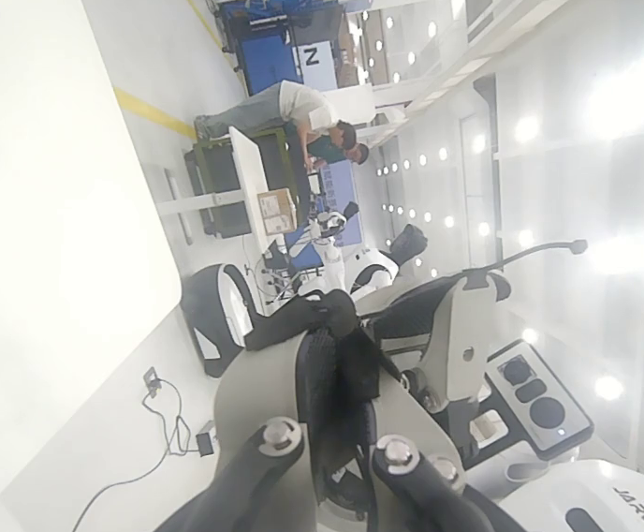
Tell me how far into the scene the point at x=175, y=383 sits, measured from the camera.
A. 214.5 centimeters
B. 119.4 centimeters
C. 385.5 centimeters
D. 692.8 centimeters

A.

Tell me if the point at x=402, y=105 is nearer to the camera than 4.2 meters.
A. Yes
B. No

B.

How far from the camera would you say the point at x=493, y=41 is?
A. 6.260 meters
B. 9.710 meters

A.

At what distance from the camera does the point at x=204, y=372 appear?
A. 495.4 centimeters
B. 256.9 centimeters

B.

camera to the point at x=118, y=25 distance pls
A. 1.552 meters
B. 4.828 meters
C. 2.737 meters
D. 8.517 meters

C.

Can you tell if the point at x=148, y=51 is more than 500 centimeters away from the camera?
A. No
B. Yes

A.

